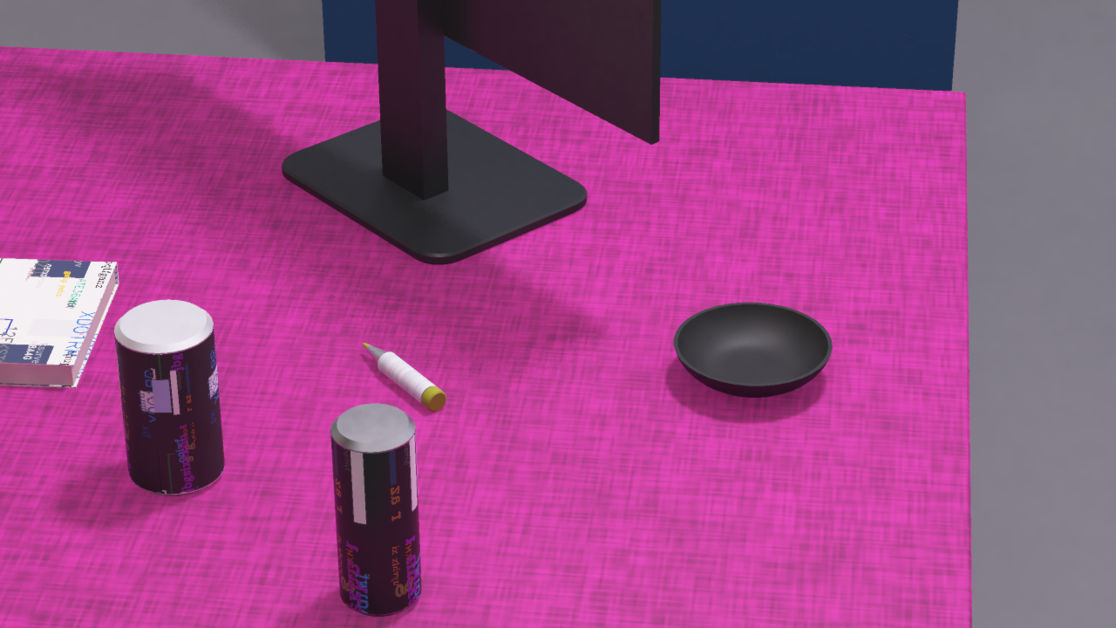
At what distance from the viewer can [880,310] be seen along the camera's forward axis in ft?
6.981

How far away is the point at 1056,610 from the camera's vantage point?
2.830 metres

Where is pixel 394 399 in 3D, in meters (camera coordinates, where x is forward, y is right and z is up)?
(2.027, -0.118, -0.061)

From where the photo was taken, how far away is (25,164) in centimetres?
233.7

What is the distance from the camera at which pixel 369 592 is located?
1.793m

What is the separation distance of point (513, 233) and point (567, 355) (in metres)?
0.178

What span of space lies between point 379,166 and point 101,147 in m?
0.243

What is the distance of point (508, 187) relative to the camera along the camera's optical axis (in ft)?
7.467

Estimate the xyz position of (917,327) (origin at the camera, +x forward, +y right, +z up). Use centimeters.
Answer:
(210.7, 26.9, -1.0)

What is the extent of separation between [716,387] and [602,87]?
241 mm

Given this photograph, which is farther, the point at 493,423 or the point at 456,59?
the point at 456,59

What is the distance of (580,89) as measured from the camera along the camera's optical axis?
2089 millimetres

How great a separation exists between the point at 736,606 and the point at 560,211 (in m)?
0.522

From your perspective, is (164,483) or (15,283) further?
(15,283)

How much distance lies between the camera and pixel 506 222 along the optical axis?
2.227 m

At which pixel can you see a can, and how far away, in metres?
[377,508], 1.759 metres

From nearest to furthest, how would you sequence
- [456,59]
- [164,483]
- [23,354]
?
[164,483]
[23,354]
[456,59]

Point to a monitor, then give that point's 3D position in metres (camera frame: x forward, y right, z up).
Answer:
(469, 165), at (2.310, -0.073, 0.122)

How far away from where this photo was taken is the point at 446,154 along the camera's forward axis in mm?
2255
